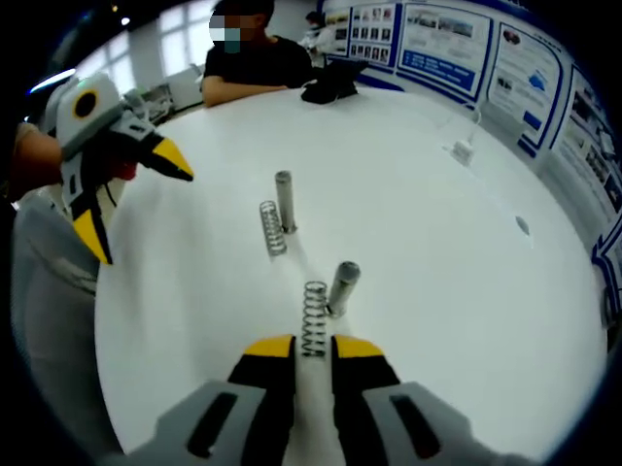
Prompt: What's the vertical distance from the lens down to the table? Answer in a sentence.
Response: It's 14 cm up.

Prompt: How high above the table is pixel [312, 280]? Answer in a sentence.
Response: Its height is 0 cm.

